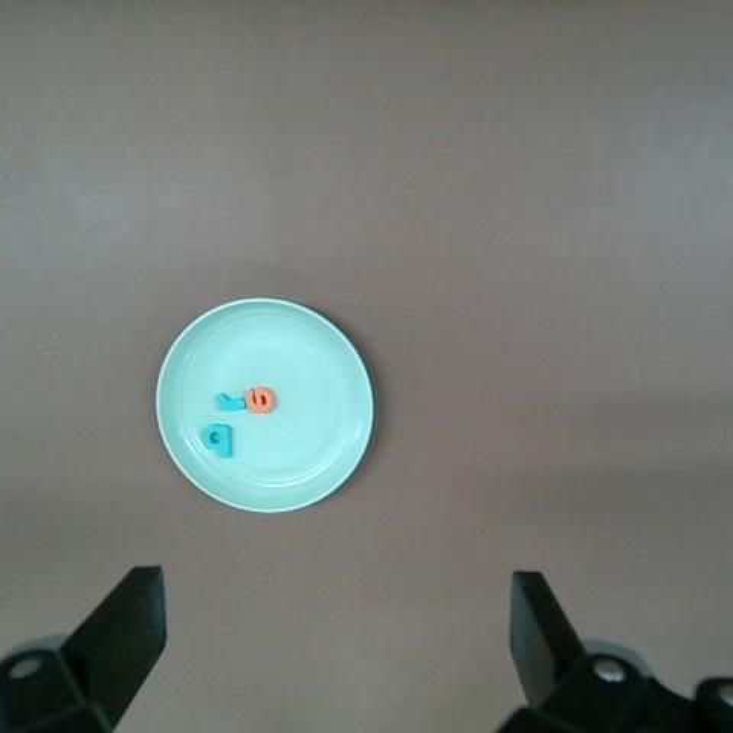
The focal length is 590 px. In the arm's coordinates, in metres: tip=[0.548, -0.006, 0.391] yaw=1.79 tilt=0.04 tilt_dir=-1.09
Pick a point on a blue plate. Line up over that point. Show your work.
Blue plate: at (295, 451)
Going straight down, the gripper lands at: (384, 379)
Error right in the image ≈ -0.085 m
Error up in the image ≈ -0.068 m
Image right, in the arm's axes = (cos(yaw), sin(yaw)) = (cos(1.79), sin(1.79)) = (-0.217, 0.976)
Image up, in the arm's axes = (-sin(yaw), cos(yaw)) = (-0.976, -0.217)
Move = error right × image right + error up × image up = -0.085 × (-0.217, 0.976) + (-0.068) × (-0.976, -0.217) = (0.085, -0.068) m
New position = tip + move = (0.548, -0.006) + (0.085, -0.068) = (0.633, -0.074) m
Length of the move = √(0.085² + (-0.068)²) = 0.109 m
Already lined up (within 0.02 m)? 0.109 ≥ 0.02, so no
